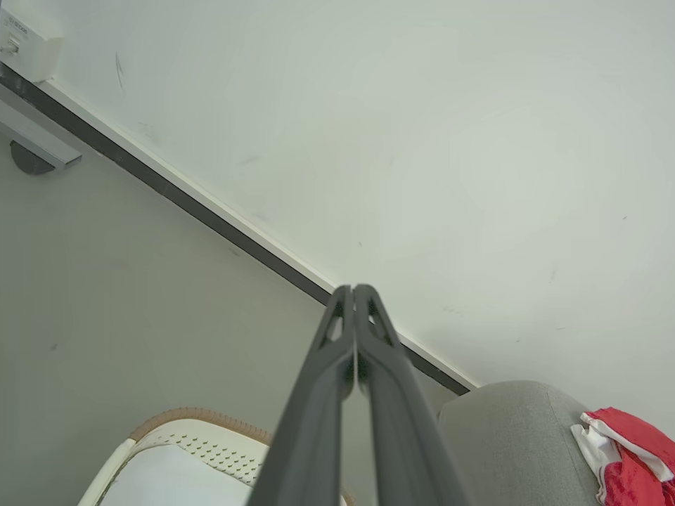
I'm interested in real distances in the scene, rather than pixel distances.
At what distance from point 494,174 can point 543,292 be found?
317 mm

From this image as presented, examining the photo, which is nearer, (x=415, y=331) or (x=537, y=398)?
(x=537, y=398)

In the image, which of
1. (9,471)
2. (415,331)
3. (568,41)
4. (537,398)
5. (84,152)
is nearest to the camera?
(9,471)

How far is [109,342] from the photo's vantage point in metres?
0.493

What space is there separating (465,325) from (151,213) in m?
0.745

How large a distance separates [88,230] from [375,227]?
516mm

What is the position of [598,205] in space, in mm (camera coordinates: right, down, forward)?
(491, -90, 622)

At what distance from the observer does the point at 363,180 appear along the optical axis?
2.166ft

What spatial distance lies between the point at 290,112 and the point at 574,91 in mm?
463

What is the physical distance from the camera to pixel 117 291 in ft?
1.795

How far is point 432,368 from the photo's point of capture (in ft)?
3.011

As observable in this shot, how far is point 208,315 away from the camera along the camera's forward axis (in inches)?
24.69

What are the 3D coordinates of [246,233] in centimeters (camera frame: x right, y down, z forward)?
(-19.5, -4.1, 74.7)

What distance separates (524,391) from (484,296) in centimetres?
23.4

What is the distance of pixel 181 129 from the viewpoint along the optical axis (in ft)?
2.138

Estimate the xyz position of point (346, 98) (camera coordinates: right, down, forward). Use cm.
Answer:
(1.6, -26.0, 58.4)

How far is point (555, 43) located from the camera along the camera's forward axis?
501 millimetres

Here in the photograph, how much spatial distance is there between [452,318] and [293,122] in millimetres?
570

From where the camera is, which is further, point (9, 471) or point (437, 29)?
point (437, 29)

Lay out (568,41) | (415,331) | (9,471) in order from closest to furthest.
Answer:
(9,471) < (568,41) < (415,331)

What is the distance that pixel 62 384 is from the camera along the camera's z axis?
42.5 centimetres

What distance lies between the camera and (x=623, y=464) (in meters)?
0.440

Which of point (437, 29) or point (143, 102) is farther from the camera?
point (143, 102)
